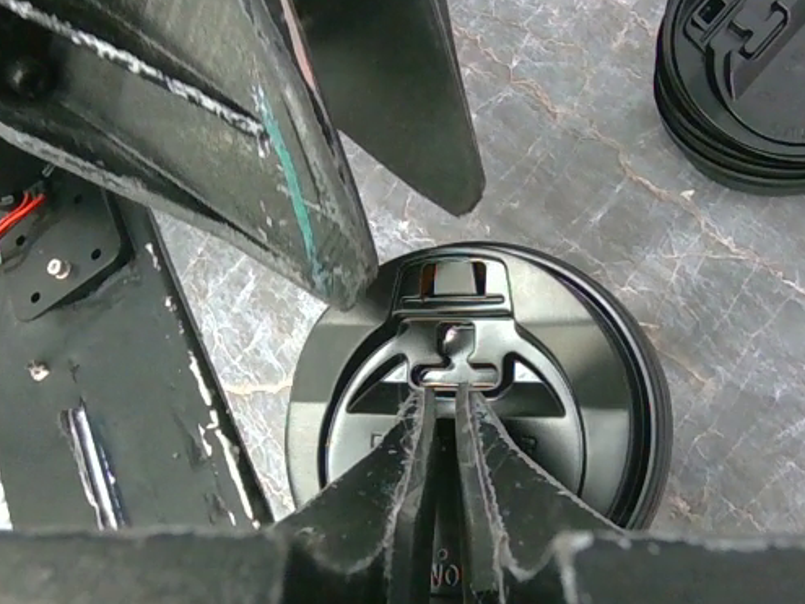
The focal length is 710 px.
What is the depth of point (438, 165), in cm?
20.5
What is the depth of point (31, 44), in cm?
12.8
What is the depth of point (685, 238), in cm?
27.3
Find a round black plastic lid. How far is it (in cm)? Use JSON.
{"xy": [478, 315], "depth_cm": 15.6}
